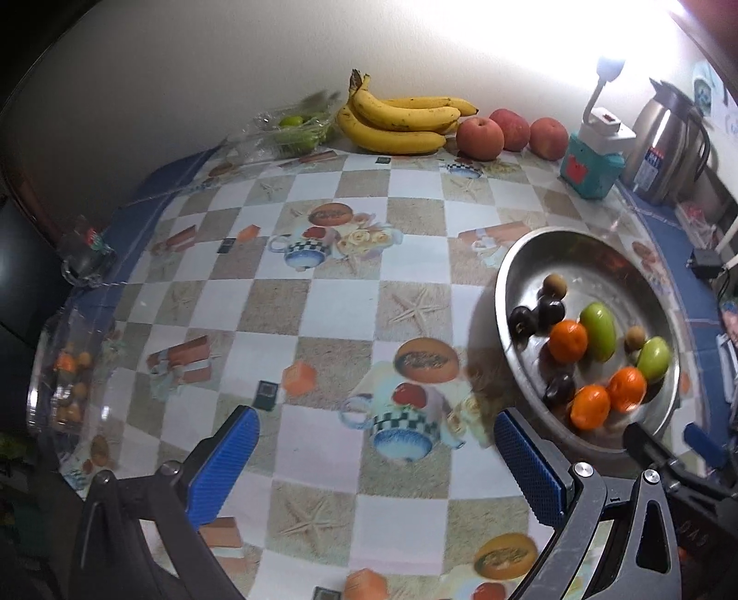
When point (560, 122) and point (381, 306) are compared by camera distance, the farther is point (560, 122).
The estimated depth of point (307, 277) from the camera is 275mm.
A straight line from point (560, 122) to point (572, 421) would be 546mm long.
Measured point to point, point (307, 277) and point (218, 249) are 141mm apart.
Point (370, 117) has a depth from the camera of 337mm.
